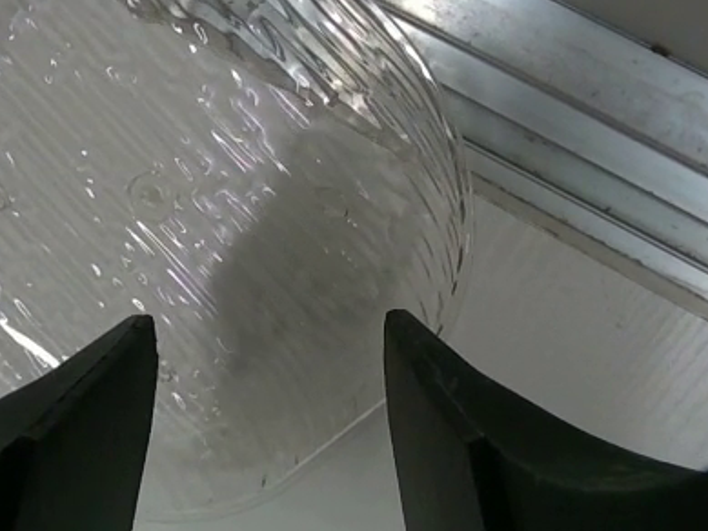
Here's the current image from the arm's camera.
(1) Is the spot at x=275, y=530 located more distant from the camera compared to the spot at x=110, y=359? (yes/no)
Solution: yes
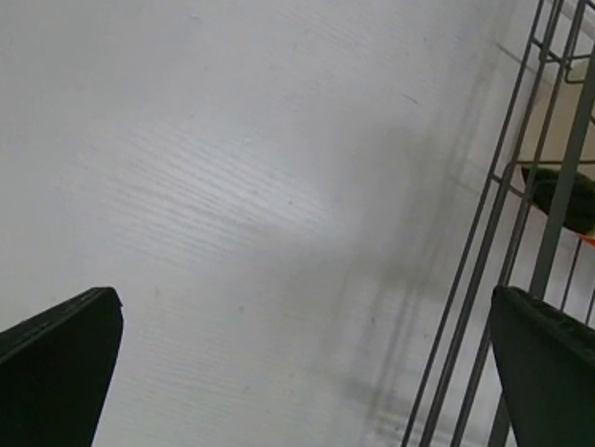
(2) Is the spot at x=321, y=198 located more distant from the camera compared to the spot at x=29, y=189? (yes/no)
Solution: yes
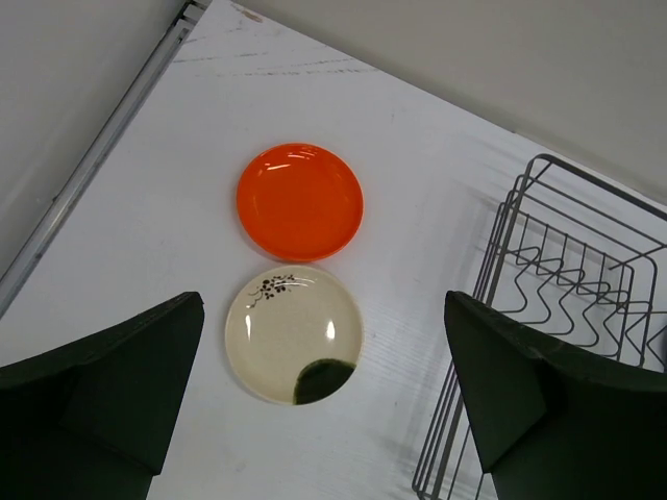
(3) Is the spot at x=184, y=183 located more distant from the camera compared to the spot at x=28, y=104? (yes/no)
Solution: yes
